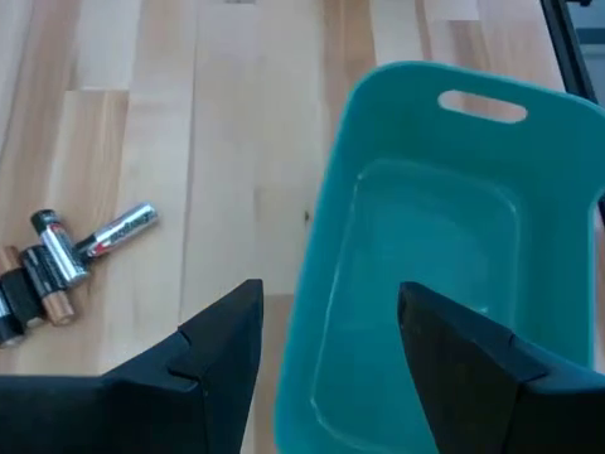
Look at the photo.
Robot, how far forward along the approach axis is the batteries @ <29, 270> from your fingertips?
About 0.111 metres

Side offset from my fingertips to the batteries @ <29, 270>?
Left: 0.163 metres

